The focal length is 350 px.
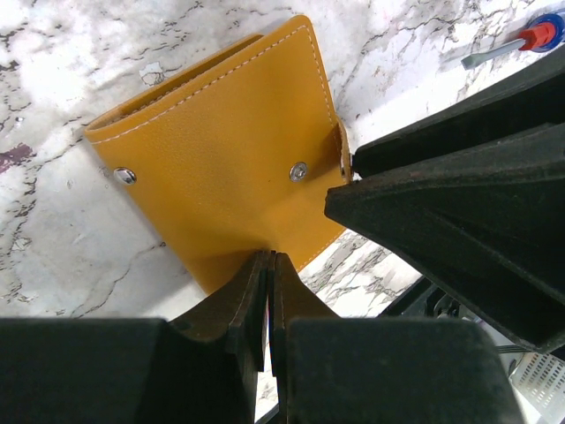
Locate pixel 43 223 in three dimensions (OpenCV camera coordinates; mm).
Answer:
(-76, 2, 108)

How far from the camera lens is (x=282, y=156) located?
13.2cm

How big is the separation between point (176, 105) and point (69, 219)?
0.052 metres

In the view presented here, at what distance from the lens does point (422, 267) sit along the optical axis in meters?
0.117

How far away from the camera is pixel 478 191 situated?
0.294 ft

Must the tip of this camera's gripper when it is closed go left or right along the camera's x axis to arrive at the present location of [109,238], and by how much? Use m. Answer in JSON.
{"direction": "left", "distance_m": 0.056}

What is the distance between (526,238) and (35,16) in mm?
142

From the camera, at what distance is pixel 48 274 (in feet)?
0.376

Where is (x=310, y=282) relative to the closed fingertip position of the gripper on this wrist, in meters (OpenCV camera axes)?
(0.021, 0.020, 0.054)

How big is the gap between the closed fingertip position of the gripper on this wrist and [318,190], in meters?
0.037

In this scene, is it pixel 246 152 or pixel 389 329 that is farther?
pixel 246 152

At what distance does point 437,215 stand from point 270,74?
0.070 meters

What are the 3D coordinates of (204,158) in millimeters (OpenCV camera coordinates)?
(-27, -19, 114)

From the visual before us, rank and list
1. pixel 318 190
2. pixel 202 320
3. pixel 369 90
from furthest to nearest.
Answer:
pixel 369 90, pixel 318 190, pixel 202 320

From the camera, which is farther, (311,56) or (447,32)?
(447,32)

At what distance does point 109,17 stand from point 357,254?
0.585ft

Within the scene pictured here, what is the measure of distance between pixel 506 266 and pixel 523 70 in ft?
0.204

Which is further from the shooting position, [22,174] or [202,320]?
[22,174]

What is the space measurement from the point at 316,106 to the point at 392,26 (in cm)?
7.2

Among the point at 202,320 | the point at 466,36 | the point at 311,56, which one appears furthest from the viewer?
the point at 466,36

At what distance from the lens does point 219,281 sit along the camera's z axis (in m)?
0.142

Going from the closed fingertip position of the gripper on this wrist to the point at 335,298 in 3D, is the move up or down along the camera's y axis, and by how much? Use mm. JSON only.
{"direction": "down", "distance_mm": 35}

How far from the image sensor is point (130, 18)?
10.1 cm

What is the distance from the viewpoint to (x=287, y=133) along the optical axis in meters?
0.129

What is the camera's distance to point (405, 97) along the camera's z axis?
19.2cm

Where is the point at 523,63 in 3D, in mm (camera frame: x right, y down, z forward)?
(181, -117, 260)

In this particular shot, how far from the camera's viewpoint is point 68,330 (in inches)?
1.28
